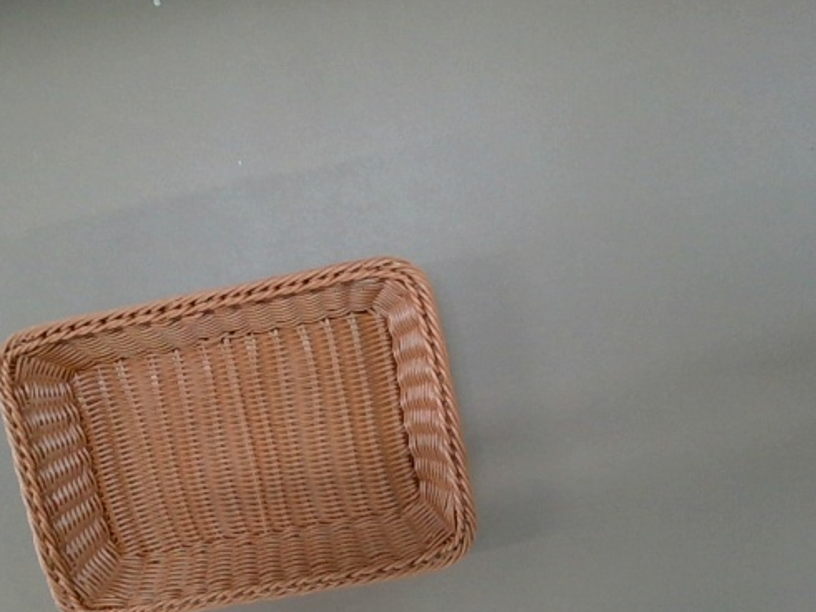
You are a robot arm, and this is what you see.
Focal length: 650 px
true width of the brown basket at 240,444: 23.9 centimetres.
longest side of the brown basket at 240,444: 33.9 centimetres.
